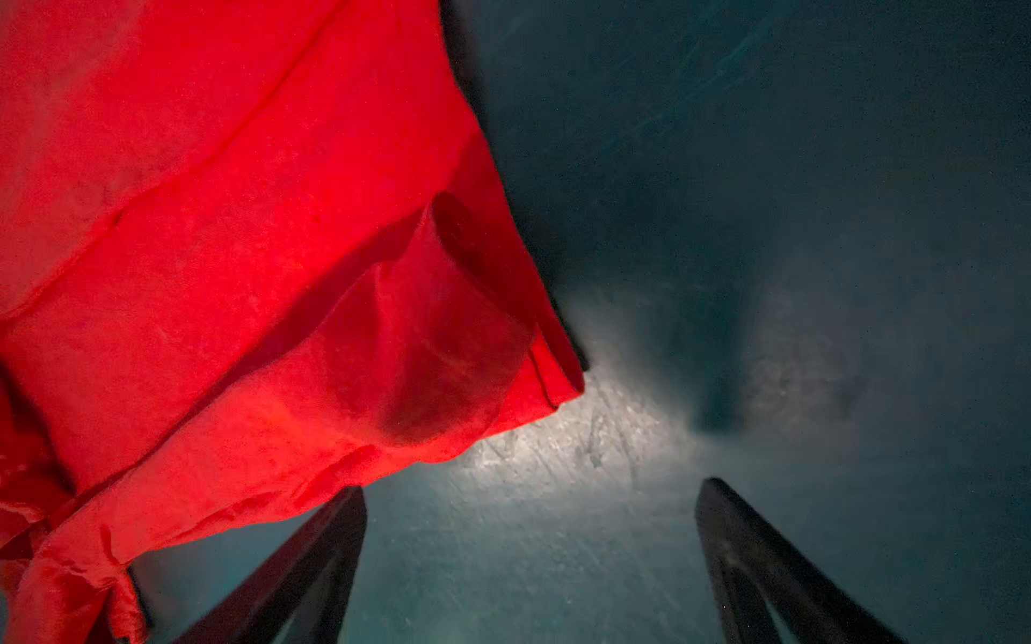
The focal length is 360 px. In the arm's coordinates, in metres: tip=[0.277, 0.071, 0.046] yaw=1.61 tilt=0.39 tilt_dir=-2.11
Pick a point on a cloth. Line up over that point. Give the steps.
Cloth: at (277, 316)
Spot straight below the gripper: (544, 434)
Offset right in the picture ≈ -0.116 m
Offset up in the picture ≈ 0.032 m
Picture right, in the arm's axes = (cos(yaw), sin(yaw)) = (cos(1.61), sin(1.61)) = (-0.039, 0.999)
Picture up, in the arm's axes = (-sin(yaw), cos(yaw)) = (-0.999, -0.039)
Move = offset right · picture right + offset up · picture up = -0.116 · (-0.039, 0.999) + 0.032 · (-0.999, -0.039) = (-0.027, -0.117) m
New position = tip + move = (0.277, 0.071) + (-0.027, -0.117) = (0.250, -0.046) m
Distance to move = √((-0.027)² + (-0.117)²) = 0.120 m
Lined up before the move (within 0.02 m)? 0.120 ≥ 0.02, so no
